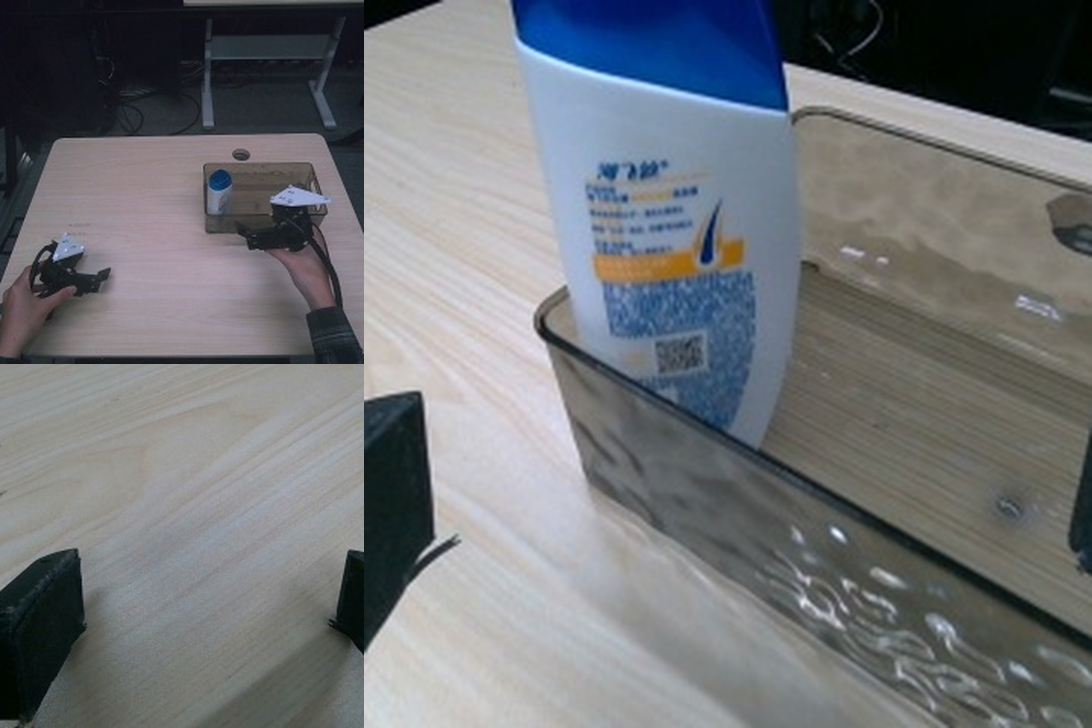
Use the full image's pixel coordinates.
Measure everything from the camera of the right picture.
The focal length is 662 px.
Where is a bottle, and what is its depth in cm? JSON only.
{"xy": [681, 195], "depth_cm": 14.0}
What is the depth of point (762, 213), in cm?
15.0
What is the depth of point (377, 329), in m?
0.29
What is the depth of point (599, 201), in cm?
14.0
